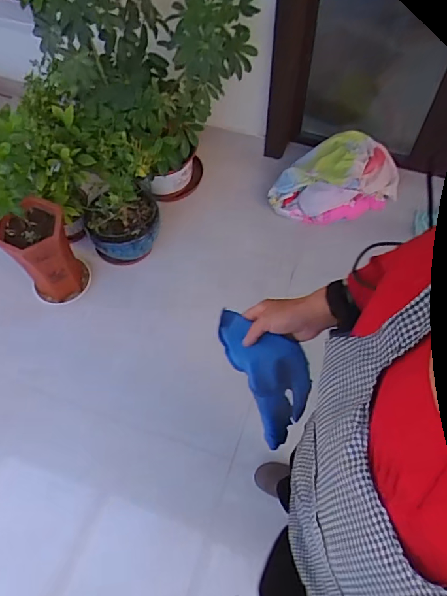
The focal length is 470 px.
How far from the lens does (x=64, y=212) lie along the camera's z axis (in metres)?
1.508

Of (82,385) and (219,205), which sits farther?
(219,205)

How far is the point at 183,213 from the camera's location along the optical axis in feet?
6.494

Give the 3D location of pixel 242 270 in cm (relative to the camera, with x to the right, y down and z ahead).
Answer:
(7.4, -10.4, 181.4)

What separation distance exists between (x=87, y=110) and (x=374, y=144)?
1113 mm

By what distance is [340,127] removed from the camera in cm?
222.1

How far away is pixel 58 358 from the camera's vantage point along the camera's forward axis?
64.93 inches

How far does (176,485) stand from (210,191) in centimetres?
115.4

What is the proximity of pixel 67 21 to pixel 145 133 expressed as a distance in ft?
1.192

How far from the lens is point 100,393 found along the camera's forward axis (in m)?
1.597

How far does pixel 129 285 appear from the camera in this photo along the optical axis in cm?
173.8

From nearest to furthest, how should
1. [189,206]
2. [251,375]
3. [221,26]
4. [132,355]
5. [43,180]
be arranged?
1. [251,375]
2. [221,26]
3. [43,180]
4. [132,355]
5. [189,206]

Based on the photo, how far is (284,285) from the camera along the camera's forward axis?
187.5 cm

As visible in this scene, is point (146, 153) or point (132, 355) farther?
point (132, 355)

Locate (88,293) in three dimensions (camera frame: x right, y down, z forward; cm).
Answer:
(-49.0, -1.5, 171.6)

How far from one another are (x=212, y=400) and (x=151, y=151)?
0.835m

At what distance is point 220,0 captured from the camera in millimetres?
1412

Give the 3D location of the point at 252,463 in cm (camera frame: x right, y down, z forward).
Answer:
(8.9, 50.8, 144.8)

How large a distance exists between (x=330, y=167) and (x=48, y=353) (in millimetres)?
1259

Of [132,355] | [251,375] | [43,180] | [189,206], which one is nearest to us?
[251,375]

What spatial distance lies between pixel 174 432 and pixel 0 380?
61.8cm

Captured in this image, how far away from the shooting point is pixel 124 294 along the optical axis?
1.731m

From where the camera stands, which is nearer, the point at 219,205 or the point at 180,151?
the point at 180,151
